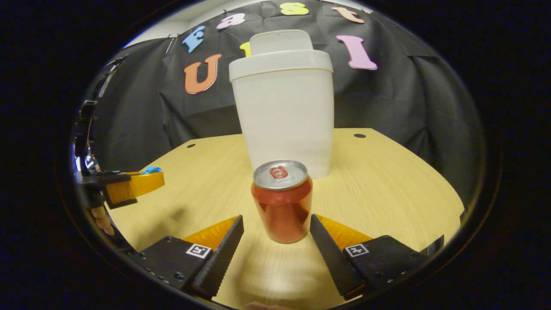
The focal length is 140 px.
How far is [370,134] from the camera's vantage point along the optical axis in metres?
0.51

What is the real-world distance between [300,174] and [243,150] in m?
0.41

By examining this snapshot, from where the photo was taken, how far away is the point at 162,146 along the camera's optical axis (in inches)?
30.77

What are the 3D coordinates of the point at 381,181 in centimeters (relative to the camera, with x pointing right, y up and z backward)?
(23.1, -5.4, -23.8)

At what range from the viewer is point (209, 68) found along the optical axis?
59.1 cm

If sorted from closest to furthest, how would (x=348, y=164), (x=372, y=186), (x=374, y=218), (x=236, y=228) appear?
(x=236, y=228) < (x=374, y=218) < (x=372, y=186) < (x=348, y=164)

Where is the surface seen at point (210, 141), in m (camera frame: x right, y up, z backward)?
(-0.377, 0.112, -0.705)

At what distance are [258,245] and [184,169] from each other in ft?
1.32

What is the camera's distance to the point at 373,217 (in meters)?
0.17

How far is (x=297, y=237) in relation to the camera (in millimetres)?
153

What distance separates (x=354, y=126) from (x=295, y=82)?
573mm

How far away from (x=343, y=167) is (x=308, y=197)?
0.754ft

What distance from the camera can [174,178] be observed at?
353mm

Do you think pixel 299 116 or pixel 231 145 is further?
pixel 231 145

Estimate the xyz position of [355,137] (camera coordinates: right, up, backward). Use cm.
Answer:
(31.8, 9.9, -49.3)

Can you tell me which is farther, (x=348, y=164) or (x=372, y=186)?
(x=348, y=164)

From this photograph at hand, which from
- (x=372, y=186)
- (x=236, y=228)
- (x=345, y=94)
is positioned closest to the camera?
(x=236, y=228)

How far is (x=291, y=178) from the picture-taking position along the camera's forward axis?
0.13m

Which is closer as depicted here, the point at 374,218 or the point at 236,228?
the point at 236,228

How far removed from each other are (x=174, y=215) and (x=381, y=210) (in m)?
0.41

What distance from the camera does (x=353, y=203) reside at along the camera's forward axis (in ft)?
0.68

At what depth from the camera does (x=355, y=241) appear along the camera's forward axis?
8.0cm

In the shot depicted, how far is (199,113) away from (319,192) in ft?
2.77
